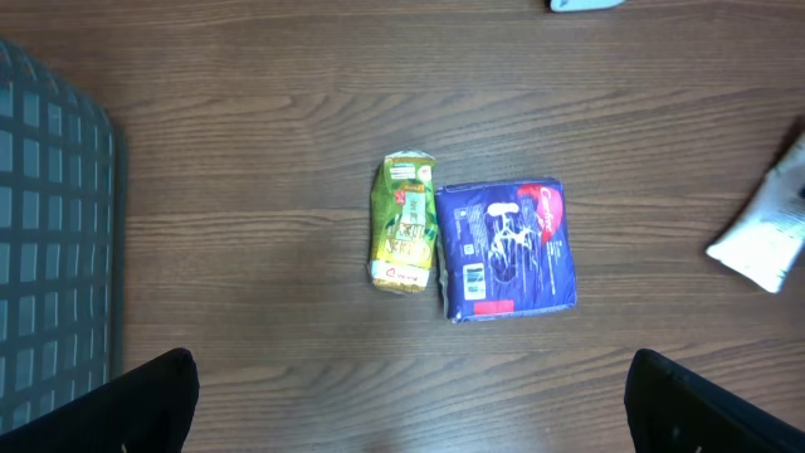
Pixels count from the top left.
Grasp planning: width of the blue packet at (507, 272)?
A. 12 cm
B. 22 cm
A.

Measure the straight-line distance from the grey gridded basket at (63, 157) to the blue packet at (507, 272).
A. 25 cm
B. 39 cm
B.

